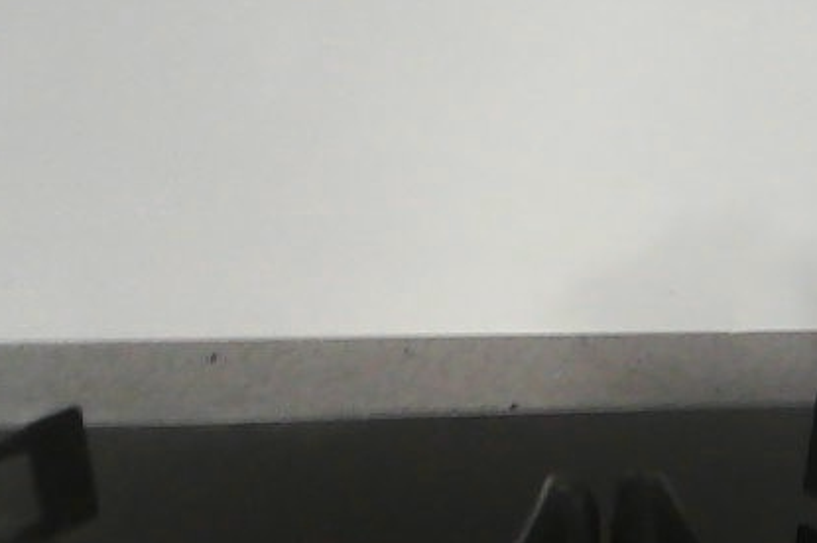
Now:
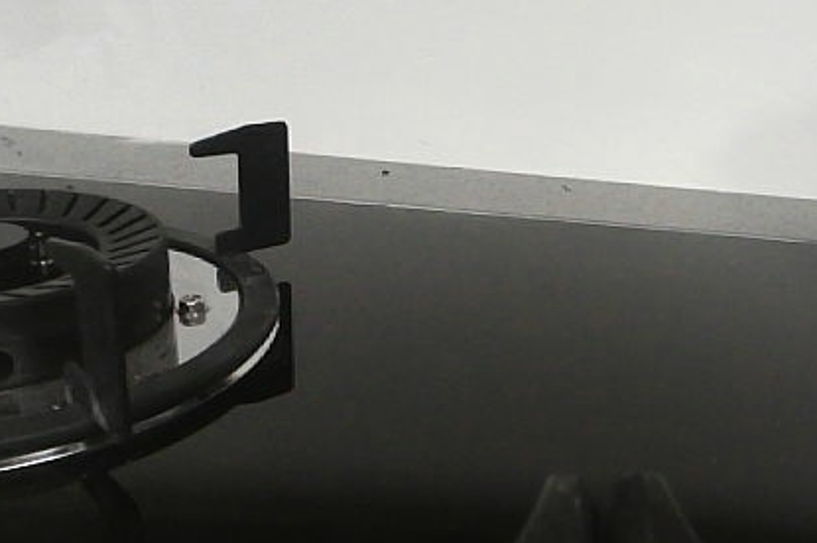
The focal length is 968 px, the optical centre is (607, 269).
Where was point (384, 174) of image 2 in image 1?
[212, 359]
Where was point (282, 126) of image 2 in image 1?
[74, 413]
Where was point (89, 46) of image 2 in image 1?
out of view
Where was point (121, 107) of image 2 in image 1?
out of view
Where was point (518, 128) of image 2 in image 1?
[353, 294]
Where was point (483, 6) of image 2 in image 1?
[303, 182]
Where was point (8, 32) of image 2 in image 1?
out of view
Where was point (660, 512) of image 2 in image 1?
on the gripper
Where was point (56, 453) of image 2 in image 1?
out of view
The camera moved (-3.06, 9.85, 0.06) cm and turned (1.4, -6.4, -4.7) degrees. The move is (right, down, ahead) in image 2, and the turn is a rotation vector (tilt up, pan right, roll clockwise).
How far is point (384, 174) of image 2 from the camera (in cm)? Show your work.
Match in image 1: (212, 359)
Lens distortion: small
Without the rotation = (212, 359) rotated by (-1.4, 6.4, 4.7) degrees = (326, 352)
Shift in y = 352 - 174 = 178 px
Pixels from centre = 352 - 269 = 83 px
Depth = (focal length · move down - pixels from centre · move ahead) / shift = (968 · 9.85 - 83 · 0.06) / 178 = (9534.8 - 4.98) / 178 = 9529.82 / 178 = 53.5 cm
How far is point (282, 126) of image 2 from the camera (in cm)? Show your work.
Match in image 1: (74, 413)
Lens distortion: small
Without the rotation = (74, 413) rotated by (-1.4, 6.4, 4.7) degrees = (195, 391)
Shift in y = 391 - 126 = 265 px
Pixels from centre = 391 - 269 = 122 px
Depth = (focal length · move down - pixels from centre · move ahead) / shift = (968 · 9.85 - 122 · 0.06) / 265 = (9534.8 - 7.32) / 265 = 9527.48 / 265 = 36.0 cm
